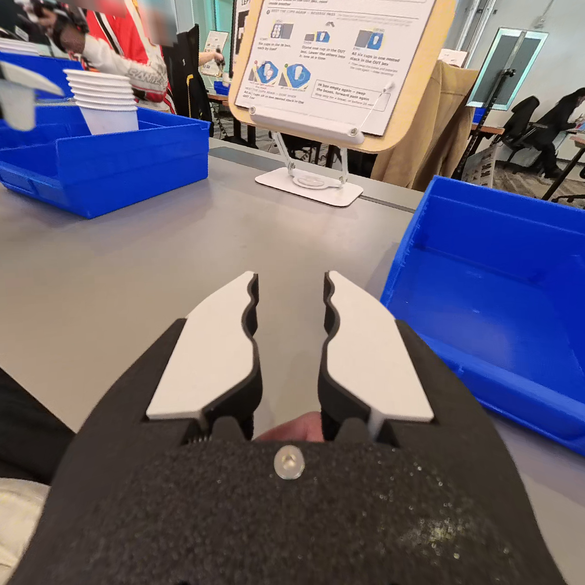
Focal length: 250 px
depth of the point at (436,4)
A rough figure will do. 36 cm from the camera.
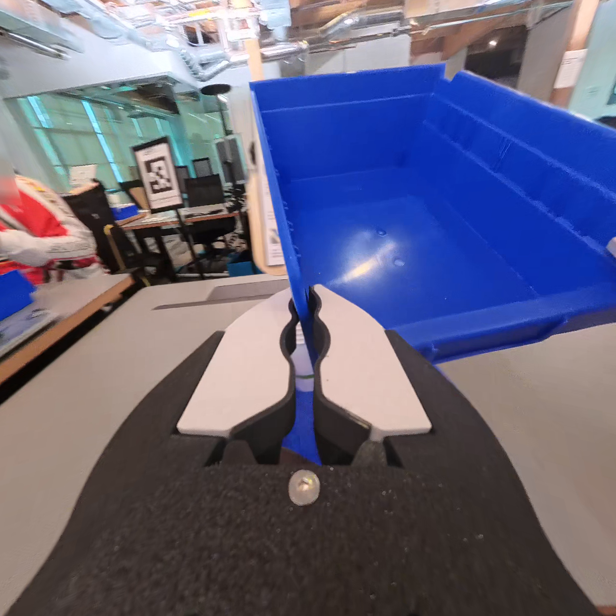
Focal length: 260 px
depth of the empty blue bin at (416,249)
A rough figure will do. 25 cm from the camera.
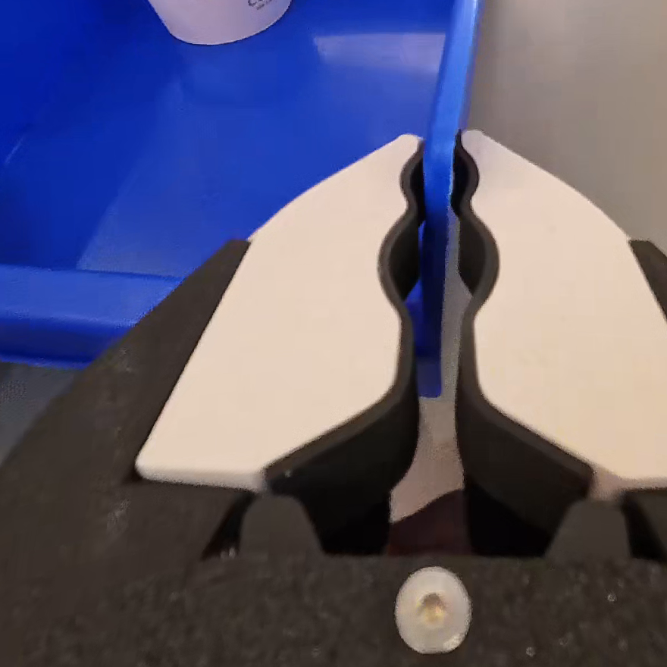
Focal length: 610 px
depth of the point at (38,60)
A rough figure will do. 27 cm from the camera.
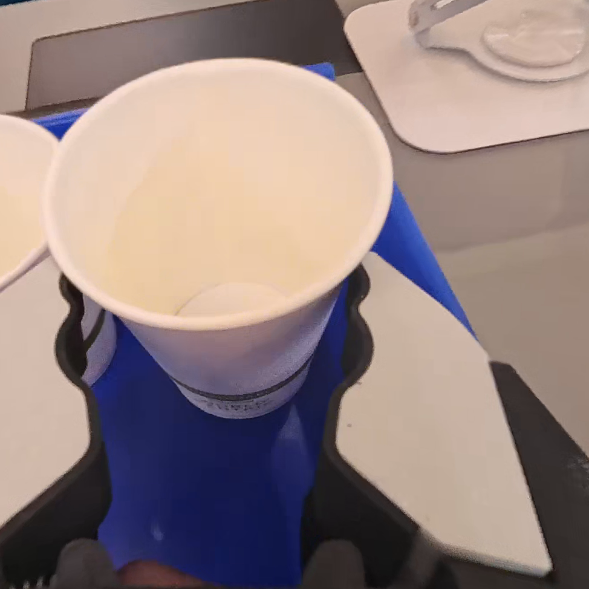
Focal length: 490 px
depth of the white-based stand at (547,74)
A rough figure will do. 35 cm from the camera.
